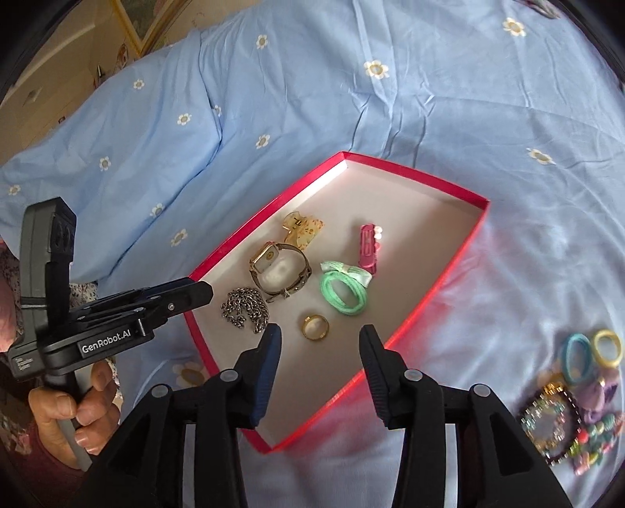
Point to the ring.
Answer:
(314, 327)

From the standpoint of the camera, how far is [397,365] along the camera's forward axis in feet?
0.266

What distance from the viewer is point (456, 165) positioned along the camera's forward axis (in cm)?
24.7

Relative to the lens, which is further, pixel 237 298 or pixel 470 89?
pixel 470 89

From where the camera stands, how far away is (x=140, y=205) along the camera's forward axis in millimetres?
515

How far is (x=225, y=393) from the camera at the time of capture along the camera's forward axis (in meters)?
0.065

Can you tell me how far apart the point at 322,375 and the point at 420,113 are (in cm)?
43.2

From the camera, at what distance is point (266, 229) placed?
0.953ft

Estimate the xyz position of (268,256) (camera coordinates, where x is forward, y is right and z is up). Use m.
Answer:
(0.247, -0.051, 0.012)

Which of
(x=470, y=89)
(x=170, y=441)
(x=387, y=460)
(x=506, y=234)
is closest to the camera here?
(x=170, y=441)

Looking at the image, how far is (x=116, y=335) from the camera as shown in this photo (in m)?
0.091

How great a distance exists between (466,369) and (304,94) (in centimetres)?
56.1

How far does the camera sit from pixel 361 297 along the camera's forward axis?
0.627 feet

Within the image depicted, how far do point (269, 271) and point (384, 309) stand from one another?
129 mm

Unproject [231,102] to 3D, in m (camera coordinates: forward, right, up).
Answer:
(0.569, -0.261, 0.501)

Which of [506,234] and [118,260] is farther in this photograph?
[118,260]

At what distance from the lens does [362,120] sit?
387 millimetres

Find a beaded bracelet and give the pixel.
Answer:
(550,422)

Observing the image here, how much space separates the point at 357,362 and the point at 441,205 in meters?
0.181
